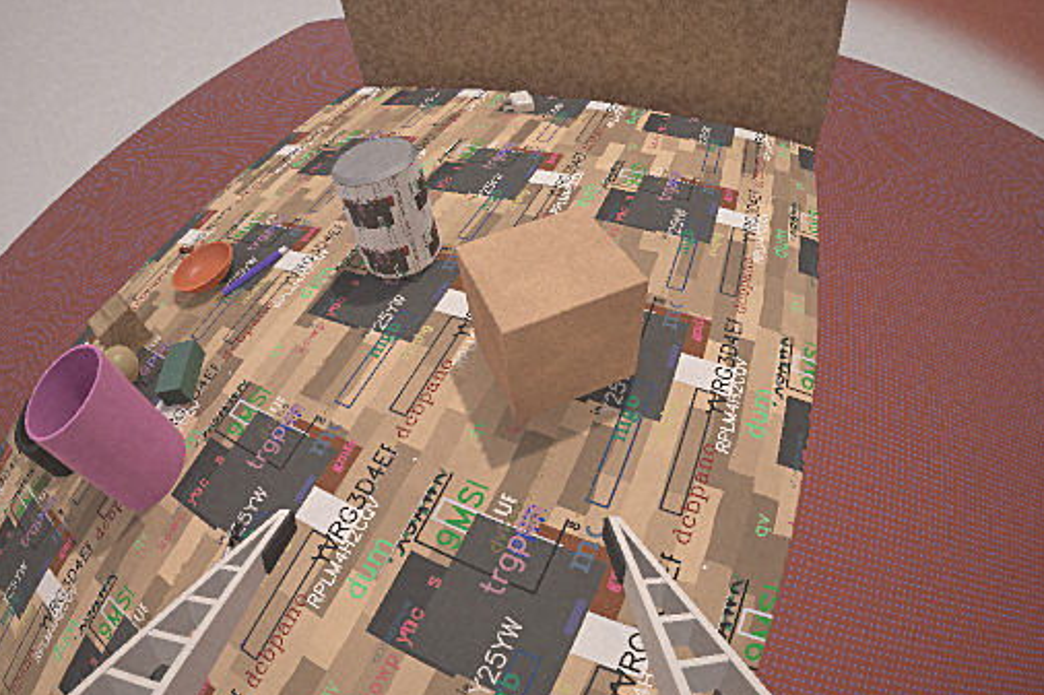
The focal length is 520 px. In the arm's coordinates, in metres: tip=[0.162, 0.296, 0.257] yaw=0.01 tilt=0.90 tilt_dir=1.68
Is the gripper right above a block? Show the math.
Block: pixel (180, 374)
Spot straight below the gripper: (515, 634)
Offset right in the image ≈ -0.286 m
Offset up in the image ≈ 0.194 m
Image right, in the arm's axes = (cos(yaw), sin(yaw)) = (cos(0.01), sin(0.01)) = (1.000, 0.010)
Image up, in the arm's axes = (-sin(yaw), cos(yaw)) = (-0.010, 1.000)
Move = offset right * image right + offset up * image up = -0.286 * (1.000, 0.010) + 0.194 * (-0.010, 1.000) = (-0.288, 0.191) m
Target = tip + move = (0.162, 0.296) + (-0.288, 0.191) = (-0.126, 0.487) m
Length of the move = sqrt((-0.288)^2 + 0.191^2) = 0.346 m
Lined up (within 0.02 m)? 0.346 >= 0.02, so no
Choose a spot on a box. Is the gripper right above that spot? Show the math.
Box: pixel (553, 310)
Spot straight below the gripper: (515, 634)
Offset right in the image ≈ 0.033 m
Offset up in the image ≈ 0.157 m
Image right, in the arm's axes = (cos(yaw), sin(yaw)) = (cos(0.01), sin(0.01)) = (1.000, 0.010)
Image up, in the arm's axes = (-sin(yaw), cos(yaw)) = (-0.010, 1.000)
Move = offset right * image right + offset up * image up = 0.033 * (1.000, 0.010) + 0.157 * (-0.010, 1.000) = (0.031, 0.157) m
Target = tip + move = (0.162, 0.296) + (0.031, 0.157) = (0.193, 0.453) m
Length of the move = sqrt(0.031^2 + 0.157^2) = 0.160 m
Lined up (within 0.02 m)? 0.160 >= 0.02, so no
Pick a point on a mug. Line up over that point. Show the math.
Mug: pixel (106, 429)
Spot straight below the gripper: (515, 634)
Offset right in the image ≈ -0.271 m
Offset up in the image ≈ 0.098 m
Image right, in the arm's axes = (cos(yaw), sin(yaw)) = (cos(0.01), sin(0.01)) = (1.000, 0.010)
Image up, in the arm's axes = (-sin(yaw), cos(yaw)) = (-0.010, 1.000)
Move = offset right * image right + offset up * image up = -0.271 * (1.000, 0.010) + 0.098 * (-0.010, 1.000) = (-0.272, 0.095) m
Target = tip + move = (0.162, 0.296) + (-0.272, 0.095) = (-0.110, 0.391) m
Length of the move = sqrt((-0.272)^2 + 0.095^2) = 0.288 m
Lined up already (within 0.02 m)? 0.288 >= 0.02, so no
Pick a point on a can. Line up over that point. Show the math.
Can: pixel (388, 207)
Spot straight below the gripper: (515, 634)
Offset right in the image ≈ -0.087 m
Offset up in the image ≈ 0.300 m
Image right, in the arm's axes = (cos(yaw), sin(yaw)) = (cos(0.01), sin(0.01)) = (1.000, 0.010)
Image up, in the arm's axes = (-sin(yaw), cos(yaw)) = (-0.010, 1.000)
Move = offset right * image right + offset up * image up = -0.087 * (1.000, 0.010) + 0.300 * (-0.010, 1.000) = (-0.090, 0.299) m
Target = tip + move = (0.162, 0.296) + (-0.090, 0.299) = (0.072, 0.595) m
Length of the move = sqrt((-0.090)^2 + 0.299^2) = 0.312 m
Lined up already (within 0.02 m)? 0.312 >= 0.02, so no
